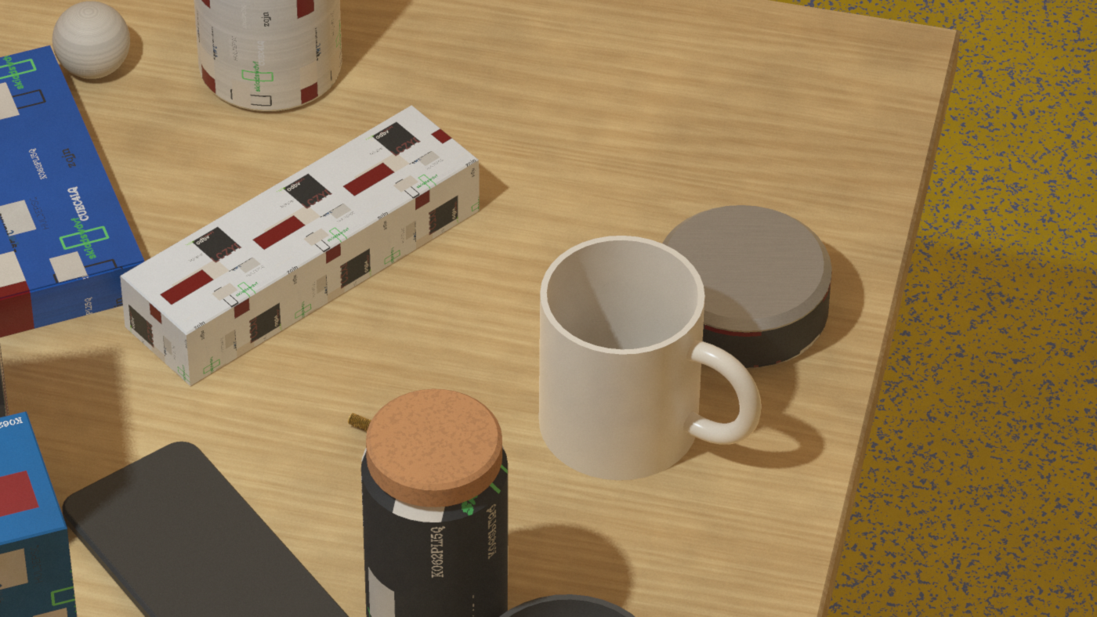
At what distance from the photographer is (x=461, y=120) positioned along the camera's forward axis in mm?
2153

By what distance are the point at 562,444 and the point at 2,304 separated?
0.923 feet

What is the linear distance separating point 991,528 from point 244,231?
863mm

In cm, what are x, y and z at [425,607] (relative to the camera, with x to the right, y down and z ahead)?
(-5.5, 13.2, 186.5)

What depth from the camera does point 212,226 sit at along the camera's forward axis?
2046 mm

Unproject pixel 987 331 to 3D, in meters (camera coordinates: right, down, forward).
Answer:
(0.301, 0.016, 2.888)

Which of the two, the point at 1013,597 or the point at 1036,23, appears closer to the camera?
the point at 1013,597

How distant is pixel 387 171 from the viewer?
2.074m

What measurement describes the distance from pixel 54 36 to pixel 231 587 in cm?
36.7

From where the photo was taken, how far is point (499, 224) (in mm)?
2102

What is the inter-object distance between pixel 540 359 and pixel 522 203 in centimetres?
15.8

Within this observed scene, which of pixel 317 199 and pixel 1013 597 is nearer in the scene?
pixel 317 199

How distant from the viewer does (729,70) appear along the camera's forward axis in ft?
7.154

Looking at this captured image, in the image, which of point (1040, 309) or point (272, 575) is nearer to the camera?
point (272, 575)

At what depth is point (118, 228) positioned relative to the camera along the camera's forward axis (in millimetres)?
2060

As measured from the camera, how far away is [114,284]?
204.8cm

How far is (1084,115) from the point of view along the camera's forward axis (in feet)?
9.964
